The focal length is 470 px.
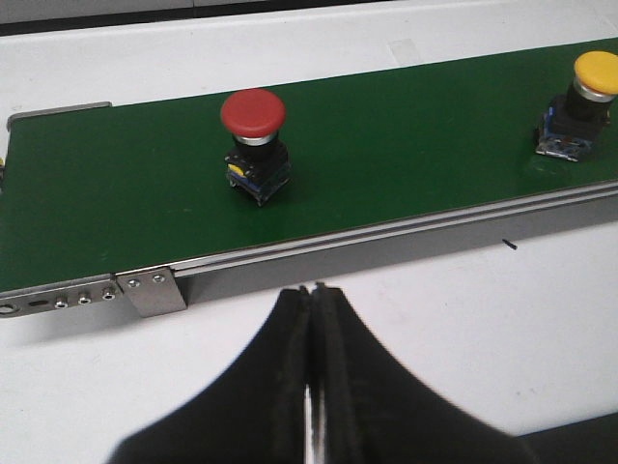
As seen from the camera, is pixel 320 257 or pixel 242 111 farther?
pixel 320 257

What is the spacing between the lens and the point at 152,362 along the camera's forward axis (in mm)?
337

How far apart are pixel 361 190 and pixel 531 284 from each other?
0.163m

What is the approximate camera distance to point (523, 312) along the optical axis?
0.367 meters

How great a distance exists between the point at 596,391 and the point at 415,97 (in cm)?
25.6

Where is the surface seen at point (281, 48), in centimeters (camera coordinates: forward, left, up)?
(53.1, 3.2, 18.1)

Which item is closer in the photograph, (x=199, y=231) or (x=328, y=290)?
(x=328, y=290)

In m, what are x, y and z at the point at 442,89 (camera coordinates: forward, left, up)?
(0.402, -0.112, 0.102)

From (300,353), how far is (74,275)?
0.253m

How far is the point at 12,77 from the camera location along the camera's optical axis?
0.488 metres

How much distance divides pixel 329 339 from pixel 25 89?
50.6 centimetres

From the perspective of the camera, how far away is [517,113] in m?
0.389

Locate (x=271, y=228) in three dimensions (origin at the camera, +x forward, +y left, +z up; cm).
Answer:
(32.0, 2.6, -1.2)

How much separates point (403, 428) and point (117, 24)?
0.586 metres

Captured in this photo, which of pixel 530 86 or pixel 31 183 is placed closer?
pixel 31 183

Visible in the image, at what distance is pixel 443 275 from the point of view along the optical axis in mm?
383

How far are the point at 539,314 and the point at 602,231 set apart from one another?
0.350 feet

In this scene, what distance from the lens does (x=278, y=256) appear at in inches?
12.79

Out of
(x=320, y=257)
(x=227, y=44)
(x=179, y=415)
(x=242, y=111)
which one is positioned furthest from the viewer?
(x=227, y=44)

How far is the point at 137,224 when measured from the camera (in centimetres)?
31.9

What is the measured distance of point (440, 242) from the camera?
15.75 inches

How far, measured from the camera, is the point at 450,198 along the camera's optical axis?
33.9cm

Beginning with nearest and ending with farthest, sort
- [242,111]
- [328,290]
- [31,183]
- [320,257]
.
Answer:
[328,290]
[242,111]
[31,183]
[320,257]
